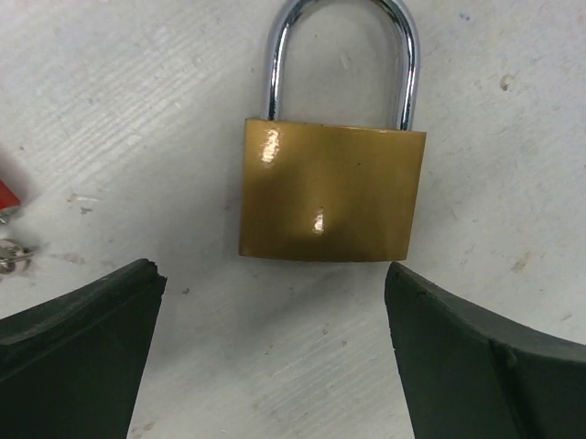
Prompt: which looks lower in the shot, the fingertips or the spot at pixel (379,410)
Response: the spot at pixel (379,410)

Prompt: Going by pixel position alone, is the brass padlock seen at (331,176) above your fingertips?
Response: yes

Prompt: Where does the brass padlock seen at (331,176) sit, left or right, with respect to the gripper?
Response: right

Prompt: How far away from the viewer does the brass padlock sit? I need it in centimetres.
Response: 14.2

